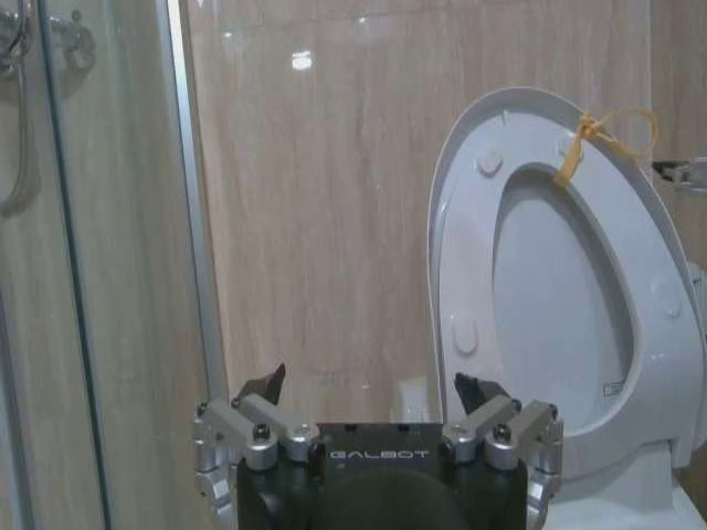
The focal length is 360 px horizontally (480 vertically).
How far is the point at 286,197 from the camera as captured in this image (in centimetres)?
80.0

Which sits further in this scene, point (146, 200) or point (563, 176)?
point (146, 200)

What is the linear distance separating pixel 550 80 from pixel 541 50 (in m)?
0.06

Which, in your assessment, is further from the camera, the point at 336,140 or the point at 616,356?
the point at 336,140

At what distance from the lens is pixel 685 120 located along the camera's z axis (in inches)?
30.33

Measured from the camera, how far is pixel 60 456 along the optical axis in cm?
75.1

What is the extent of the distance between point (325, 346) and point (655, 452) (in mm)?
594

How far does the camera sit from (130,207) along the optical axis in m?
0.72

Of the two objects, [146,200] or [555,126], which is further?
[146,200]

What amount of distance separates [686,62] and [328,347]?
89.9 cm

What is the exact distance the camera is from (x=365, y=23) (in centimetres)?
79.6

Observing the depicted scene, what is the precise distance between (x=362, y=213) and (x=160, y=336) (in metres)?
0.46

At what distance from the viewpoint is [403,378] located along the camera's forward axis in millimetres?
840

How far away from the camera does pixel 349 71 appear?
0.80m

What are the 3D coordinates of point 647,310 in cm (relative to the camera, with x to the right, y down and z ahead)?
(40.1, 4.0, 49.2)

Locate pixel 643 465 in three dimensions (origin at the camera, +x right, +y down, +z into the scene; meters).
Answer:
(0.415, 0.211, 0.518)

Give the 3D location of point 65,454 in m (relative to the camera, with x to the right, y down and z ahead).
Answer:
(-0.613, 0.287, 0.750)

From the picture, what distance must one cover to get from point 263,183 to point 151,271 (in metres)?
0.26

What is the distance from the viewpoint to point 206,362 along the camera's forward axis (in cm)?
75.2

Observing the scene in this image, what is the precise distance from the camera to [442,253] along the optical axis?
504mm

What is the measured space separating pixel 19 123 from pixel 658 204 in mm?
1171
